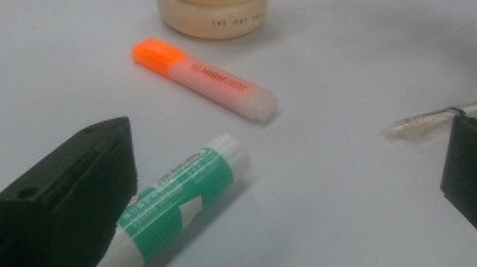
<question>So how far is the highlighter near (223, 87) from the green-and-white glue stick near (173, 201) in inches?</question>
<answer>Roughly 4.0 inches.</answer>
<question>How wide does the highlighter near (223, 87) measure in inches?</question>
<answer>Roughly 0.8 inches.</answer>
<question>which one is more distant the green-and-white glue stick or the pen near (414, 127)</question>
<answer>The pen.</answer>
